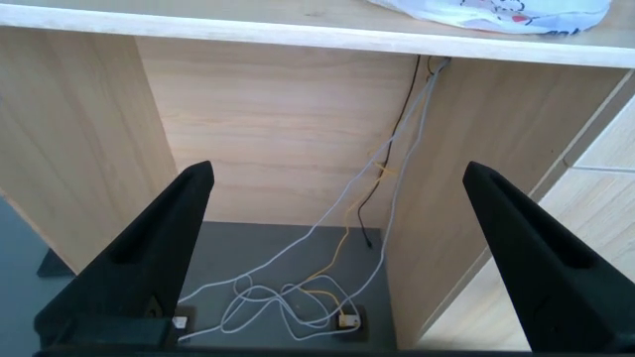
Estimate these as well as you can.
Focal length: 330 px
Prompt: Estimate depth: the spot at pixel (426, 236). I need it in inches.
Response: 33.6

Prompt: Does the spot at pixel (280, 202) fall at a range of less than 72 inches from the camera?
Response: Yes

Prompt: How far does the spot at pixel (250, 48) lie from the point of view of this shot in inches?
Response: 30.9

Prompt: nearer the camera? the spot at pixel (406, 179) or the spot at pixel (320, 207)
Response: spot at pixel (406, 179)

